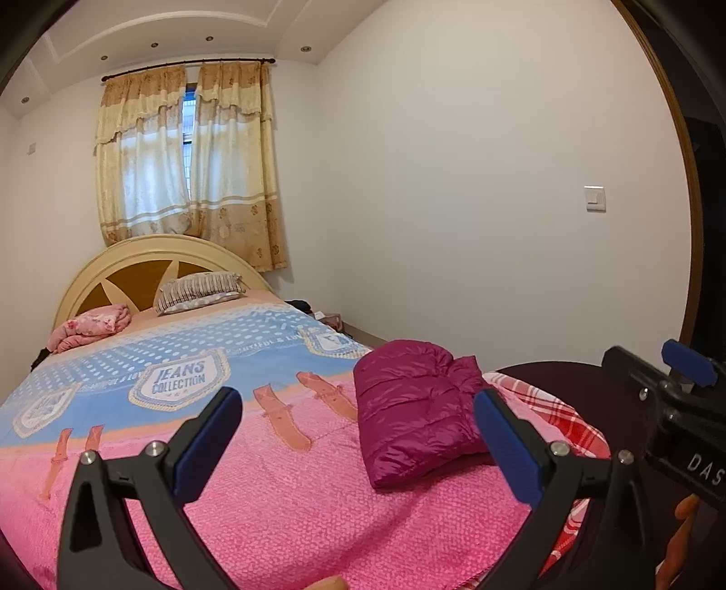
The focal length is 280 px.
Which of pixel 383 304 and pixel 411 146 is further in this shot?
pixel 383 304

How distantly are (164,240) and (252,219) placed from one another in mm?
674

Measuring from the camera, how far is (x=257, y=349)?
838mm

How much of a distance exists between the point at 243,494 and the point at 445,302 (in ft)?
4.425

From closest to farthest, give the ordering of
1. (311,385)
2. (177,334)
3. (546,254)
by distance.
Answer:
(311,385), (546,254), (177,334)

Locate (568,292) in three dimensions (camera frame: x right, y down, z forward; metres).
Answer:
(0.843, -0.068, 0.864)

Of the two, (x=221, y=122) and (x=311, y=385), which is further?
(x=221, y=122)

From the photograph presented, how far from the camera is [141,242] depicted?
1.448 metres

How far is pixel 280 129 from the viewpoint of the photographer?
1.855 metres

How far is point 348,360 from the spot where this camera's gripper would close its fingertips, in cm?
60.8

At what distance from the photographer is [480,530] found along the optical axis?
215 mm

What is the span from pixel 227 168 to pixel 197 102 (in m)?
0.655

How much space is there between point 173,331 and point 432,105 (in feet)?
5.530

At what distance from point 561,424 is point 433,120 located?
1.408 meters

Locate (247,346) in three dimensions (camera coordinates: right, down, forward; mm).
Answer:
(-354, 118, 864)

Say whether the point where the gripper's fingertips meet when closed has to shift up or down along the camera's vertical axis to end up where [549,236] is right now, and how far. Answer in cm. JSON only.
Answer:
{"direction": "up", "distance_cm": 32.5}

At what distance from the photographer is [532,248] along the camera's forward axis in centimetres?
95.6

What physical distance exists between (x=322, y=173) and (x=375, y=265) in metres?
0.935

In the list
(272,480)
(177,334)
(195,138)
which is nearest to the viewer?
(272,480)

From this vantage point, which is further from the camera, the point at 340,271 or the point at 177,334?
the point at 340,271

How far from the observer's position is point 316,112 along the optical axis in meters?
1.926

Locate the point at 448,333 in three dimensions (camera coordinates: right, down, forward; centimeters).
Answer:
(52.0, 13.1, 147.9)

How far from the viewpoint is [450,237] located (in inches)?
51.13

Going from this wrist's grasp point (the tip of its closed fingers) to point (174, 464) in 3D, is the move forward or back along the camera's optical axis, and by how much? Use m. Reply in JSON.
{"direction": "back", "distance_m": 0.072}

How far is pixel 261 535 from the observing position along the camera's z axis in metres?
0.234

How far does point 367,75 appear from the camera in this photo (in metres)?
1.368

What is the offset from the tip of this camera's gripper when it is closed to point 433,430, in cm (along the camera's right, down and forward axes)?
(9.8, 11.7, 18.7)
